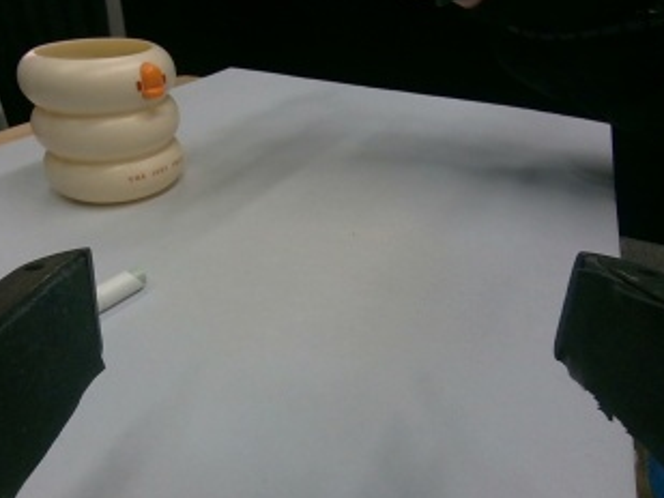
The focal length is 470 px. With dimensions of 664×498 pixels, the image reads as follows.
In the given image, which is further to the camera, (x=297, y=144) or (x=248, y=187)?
(x=297, y=144)

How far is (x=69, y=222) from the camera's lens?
0.304 meters

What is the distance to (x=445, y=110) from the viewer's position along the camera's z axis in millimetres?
555

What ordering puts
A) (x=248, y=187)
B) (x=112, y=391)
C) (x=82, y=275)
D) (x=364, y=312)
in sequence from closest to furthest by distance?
(x=82, y=275) < (x=112, y=391) < (x=364, y=312) < (x=248, y=187)

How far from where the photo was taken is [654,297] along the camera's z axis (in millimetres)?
74

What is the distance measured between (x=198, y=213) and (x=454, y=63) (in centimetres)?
87.3

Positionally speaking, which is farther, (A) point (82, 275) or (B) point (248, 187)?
(B) point (248, 187)

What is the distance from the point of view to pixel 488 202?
0.367 meters

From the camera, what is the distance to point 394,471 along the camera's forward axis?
6.88 inches

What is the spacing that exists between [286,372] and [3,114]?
187.3 centimetres

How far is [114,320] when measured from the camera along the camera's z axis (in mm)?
228

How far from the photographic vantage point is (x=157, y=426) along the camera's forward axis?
0.591ft

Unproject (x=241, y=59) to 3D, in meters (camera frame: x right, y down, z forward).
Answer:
(-0.277, -0.579, 1.398)

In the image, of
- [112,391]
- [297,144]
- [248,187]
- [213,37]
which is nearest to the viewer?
[112,391]

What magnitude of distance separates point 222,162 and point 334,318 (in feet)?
0.716

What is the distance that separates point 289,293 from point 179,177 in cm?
17.5

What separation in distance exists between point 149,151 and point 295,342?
18.3cm

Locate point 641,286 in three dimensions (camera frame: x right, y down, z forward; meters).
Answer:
(0.047, 0.006, 0.077)

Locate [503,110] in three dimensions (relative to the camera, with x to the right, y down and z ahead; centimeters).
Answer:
(19.8, -16.1, 56.5)

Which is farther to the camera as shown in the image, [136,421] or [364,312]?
[364,312]

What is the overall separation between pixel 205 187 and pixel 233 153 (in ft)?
0.237

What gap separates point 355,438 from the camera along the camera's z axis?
18.4 cm

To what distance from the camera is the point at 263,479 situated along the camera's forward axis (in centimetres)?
16.6
